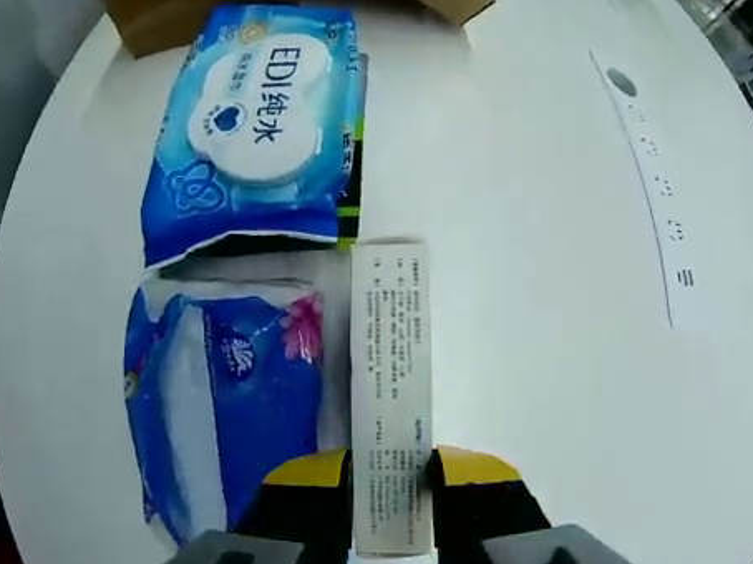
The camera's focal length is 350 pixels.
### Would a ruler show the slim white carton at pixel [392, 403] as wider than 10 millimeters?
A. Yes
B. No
A.

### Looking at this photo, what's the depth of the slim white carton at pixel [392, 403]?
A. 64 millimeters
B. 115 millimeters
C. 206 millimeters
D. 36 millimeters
B.

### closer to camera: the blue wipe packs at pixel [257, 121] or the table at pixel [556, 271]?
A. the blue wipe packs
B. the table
A.

